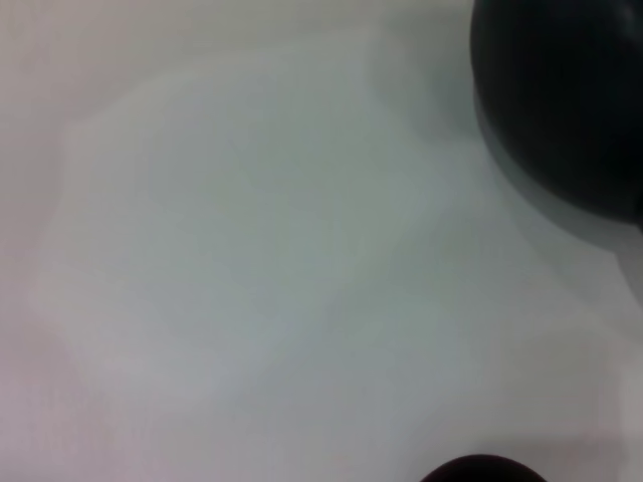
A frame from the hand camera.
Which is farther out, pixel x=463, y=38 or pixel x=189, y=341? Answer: pixel x=463, y=38
